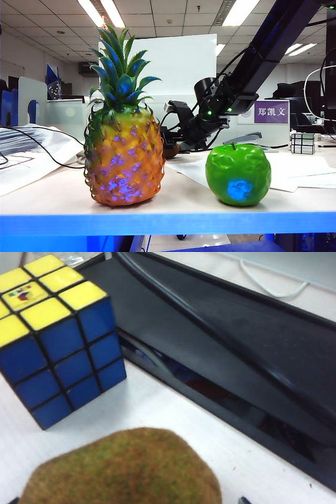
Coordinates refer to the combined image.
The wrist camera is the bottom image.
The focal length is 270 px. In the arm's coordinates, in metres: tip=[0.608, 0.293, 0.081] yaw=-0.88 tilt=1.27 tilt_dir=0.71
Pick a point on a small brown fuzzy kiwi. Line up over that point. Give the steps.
Small brown fuzzy kiwi: pixel (120, 488)
Spot straight below the gripper: (130, 500)
Offset right in the image: about 0.000 m
Offset up in the image: about -0.004 m
Image right, in the arm's axes = (cos(yaw), sin(yaw)) = (cos(-0.88), sin(-0.88)) = (0.637, -0.771)
Image up, in the arm's axes = (-sin(yaw), cos(yaw)) = (0.771, 0.637)
Move = offset right * image right + offset up * image up = 0.000 * (0.637, -0.771) + (-0.004) * (0.771, 0.637) = (-0.003, -0.003) m
New position = tip + move = (0.608, 0.293) + (-0.003, -0.003) = (0.605, 0.290) m
Length of the move = sqrt((-0.003)^2 + (-0.003)^2) = 0.004 m
Already lined up (within 0.02 m)? 0.004 < 0.02, so yes
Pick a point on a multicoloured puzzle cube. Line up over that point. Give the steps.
Multicoloured puzzle cube: pixel (47, 338)
Spot straight below the gripper: (130, 500)
Offset right in the image: about -0.037 m
Offset up in the image: about 0.058 m
Image right, in the arm's axes = (cos(yaw), sin(yaw)) = (cos(-0.88), sin(-0.88)) = (0.637, -0.771)
Image up, in the arm's axes = (-sin(yaw), cos(yaw)) = (0.771, 0.637)
Move = offset right * image right + offset up * image up = -0.037 * (0.637, -0.771) + 0.058 * (0.771, 0.637) = (0.021, 0.065) m
New position = tip + move = (0.608, 0.293) + (0.021, 0.065) = (0.629, 0.358) m
Length of the move = sqrt(0.021^2 + 0.065^2) = 0.068 m
Already lined up (within 0.02 m)? 0.068 >= 0.02, so no
